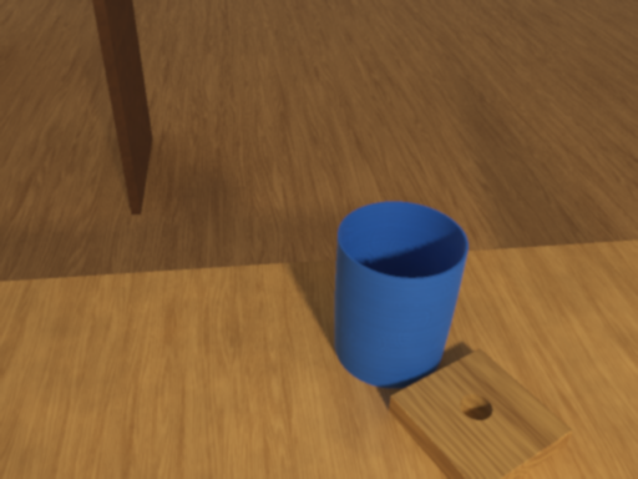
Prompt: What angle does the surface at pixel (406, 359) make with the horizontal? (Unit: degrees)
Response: 88 deg

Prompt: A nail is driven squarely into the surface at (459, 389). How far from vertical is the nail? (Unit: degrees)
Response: 1 deg

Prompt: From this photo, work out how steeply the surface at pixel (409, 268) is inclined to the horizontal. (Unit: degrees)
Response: 89 deg

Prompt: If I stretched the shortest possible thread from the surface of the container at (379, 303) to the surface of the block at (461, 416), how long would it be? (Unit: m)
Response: 0.009 m

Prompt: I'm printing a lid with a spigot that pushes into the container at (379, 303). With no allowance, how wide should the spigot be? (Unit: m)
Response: 0.115 m

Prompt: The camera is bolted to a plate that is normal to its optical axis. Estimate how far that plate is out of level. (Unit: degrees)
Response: 53 deg

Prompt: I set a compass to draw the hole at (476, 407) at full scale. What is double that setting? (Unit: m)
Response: 0.029 m

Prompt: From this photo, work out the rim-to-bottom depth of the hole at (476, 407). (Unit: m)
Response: 0.020 m

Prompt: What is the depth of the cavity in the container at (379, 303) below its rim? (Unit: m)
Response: 0.141 m

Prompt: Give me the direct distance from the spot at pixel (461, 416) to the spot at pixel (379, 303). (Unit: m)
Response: 0.128 m

